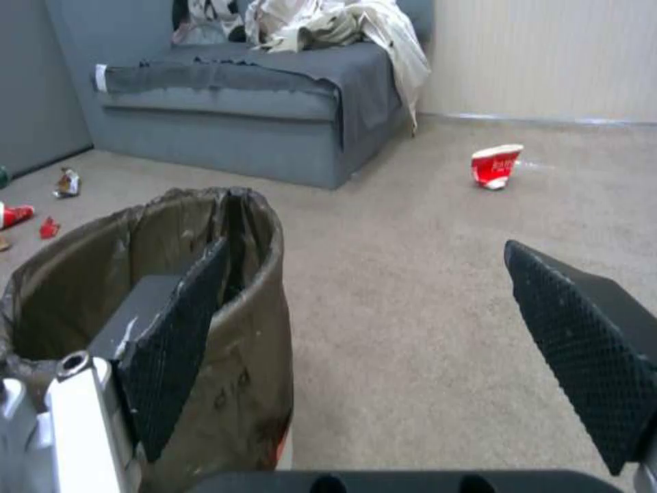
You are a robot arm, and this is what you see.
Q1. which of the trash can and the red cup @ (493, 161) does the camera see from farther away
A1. The red cup

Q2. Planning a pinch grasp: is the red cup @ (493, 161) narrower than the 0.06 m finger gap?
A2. No

